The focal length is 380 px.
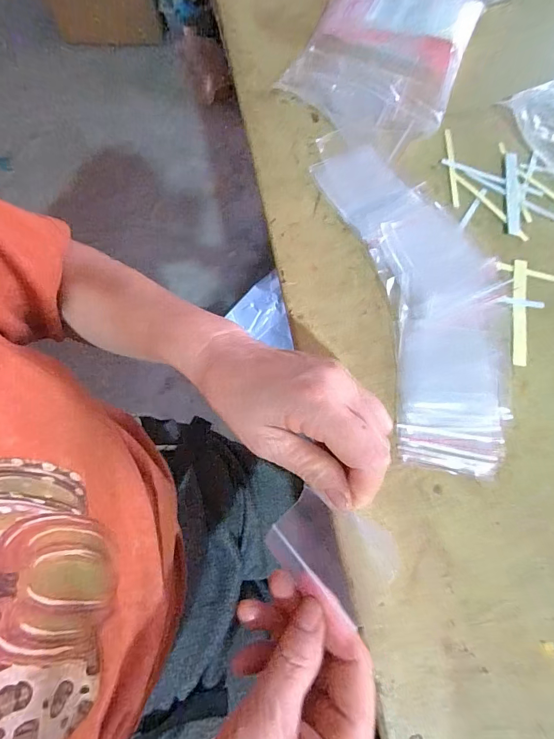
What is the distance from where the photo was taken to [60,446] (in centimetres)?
23.4

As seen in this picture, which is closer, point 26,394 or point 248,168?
point 26,394

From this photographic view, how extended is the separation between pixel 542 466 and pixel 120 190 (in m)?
1.477

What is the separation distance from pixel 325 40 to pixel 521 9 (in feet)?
0.934

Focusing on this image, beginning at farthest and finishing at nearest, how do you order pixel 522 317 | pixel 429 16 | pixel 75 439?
pixel 429 16 → pixel 522 317 → pixel 75 439

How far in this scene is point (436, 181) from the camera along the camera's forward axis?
36.9 centimetres

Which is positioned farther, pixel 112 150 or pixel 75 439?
pixel 112 150

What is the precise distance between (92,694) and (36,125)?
1741 millimetres

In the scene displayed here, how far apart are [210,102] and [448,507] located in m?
1.691

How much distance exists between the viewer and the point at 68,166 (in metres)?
1.343

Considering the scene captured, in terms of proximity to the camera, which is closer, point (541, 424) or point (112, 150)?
point (541, 424)

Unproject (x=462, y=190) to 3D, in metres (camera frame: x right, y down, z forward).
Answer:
(0.178, -0.172, 0.367)

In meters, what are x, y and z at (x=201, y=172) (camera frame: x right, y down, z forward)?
(-0.271, -0.707, 1.368)

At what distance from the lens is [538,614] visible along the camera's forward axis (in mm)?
255

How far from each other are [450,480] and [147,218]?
1345 millimetres

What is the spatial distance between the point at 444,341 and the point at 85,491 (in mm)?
286

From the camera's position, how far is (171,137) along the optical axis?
144.2cm

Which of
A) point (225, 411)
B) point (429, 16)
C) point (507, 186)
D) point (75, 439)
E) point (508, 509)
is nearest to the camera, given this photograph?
point (225, 411)

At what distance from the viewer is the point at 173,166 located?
1.392m

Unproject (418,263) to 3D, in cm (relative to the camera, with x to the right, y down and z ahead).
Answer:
(12.5, -9.3, 33.5)

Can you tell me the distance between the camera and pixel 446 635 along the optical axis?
0.818ft

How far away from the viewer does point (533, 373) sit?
12.27 inches

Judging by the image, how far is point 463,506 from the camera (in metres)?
0.276
